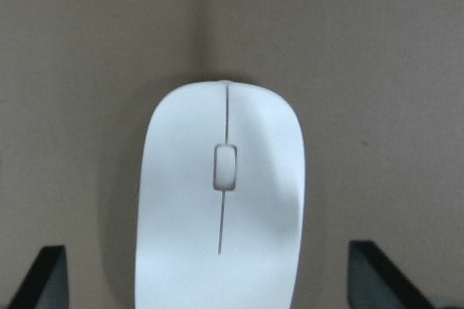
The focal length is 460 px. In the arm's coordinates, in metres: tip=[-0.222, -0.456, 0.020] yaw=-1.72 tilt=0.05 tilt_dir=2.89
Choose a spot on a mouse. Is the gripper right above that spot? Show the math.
Mouse: pixel (222, 178)
Where the gripper would land: (202, 238)
Error right in the image ≈ 0.008 m
Error up in the image ≈ 0.022 m
Image right, in the arm's axes = (cos(yaw), sin(yaw)) = (cos(-1.72), sin(-1.72)) = (-0.149, -0.989)
Image up, in the arm's axes = (-sin(yaw), cos(yaw)) = (0.989, -0.149)
Move = error right × image right + error up × image up = 0.008 × (-0.149, -0.989) + 0.022 × (0.989, -0.149) = (0.021, -0.011) m
Target = tip + move = (-0.222, -0.456) + (0.021, -0.011) = (-0.201, -0.467) m
Length of the move = √(0.021² + (-0.011)²) = 0.024 m
Lined up (within 0.02 m)? 0.024 ≥ 0.02, so no
